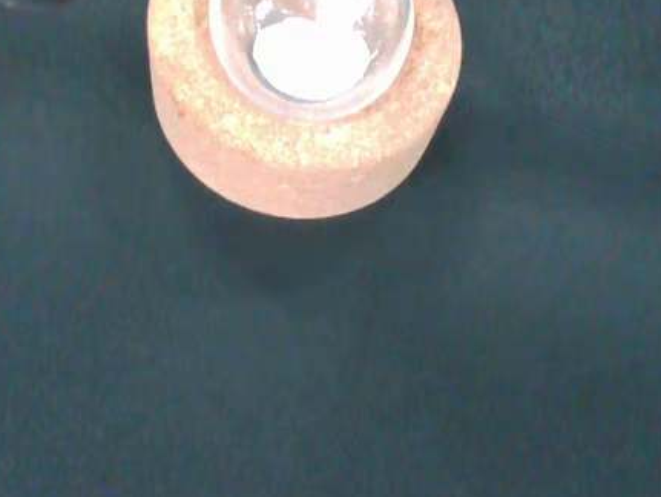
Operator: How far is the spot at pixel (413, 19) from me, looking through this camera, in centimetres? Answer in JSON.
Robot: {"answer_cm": 23.6}
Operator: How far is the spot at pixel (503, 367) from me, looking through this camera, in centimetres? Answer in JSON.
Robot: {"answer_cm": 24.3}
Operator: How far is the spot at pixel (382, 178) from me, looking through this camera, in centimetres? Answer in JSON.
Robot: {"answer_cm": 24.1}
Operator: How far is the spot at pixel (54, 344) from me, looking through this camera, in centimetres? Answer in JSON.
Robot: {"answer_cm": 22.8}
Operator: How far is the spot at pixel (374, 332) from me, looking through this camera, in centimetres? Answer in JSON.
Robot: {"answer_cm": 24.1}
